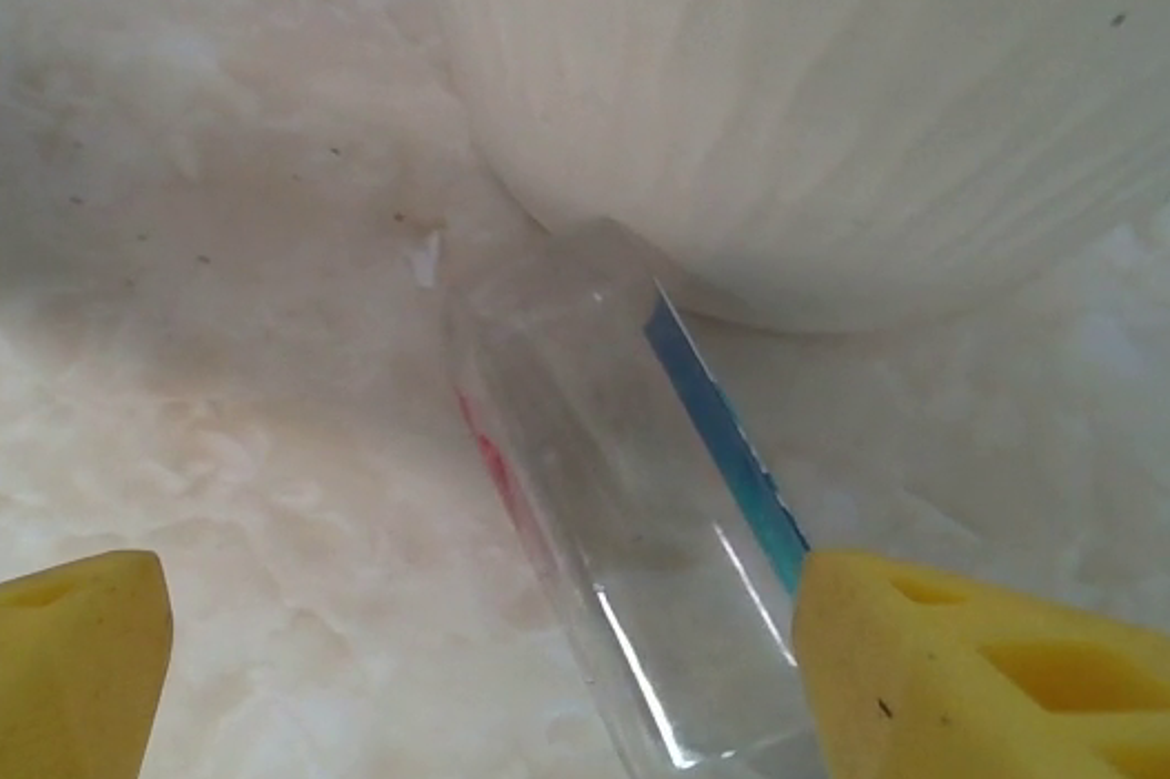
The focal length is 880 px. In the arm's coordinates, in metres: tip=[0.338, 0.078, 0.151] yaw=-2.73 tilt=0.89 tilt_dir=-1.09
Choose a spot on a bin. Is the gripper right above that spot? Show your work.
Bin: at (811, 12)
Going straight down, the gripper lands at: (526, 638)
Gap right in the image ≈ 0.045 m
Gap up in the image ≈ 0.074 m
Image right, in the arm's axes = (cos(yaw), sin(yaw)) = (cos(-2.73), sin(-2.73)) = (-0.916, -0.400)
Image up, in the arm's axes = (-sin(yaw), cos(yaw)) = (0.400, -0.916)
Move = gap right · image right + gap up · image up = 0.045 · (-0.916, -0.400) + 0.074 · (0.400, -0.916) = (-0.012, -0.086) m
Goal = tip + move = (0.338, 0.078) + (-0.012, -0.086) = (0.326, -0.008) m
Distance to move = √((-0.012)² + (-0.086)²) = 0.087 m
Lined up (within 0.02 m)? 0.087 ≥ 0.02, so no
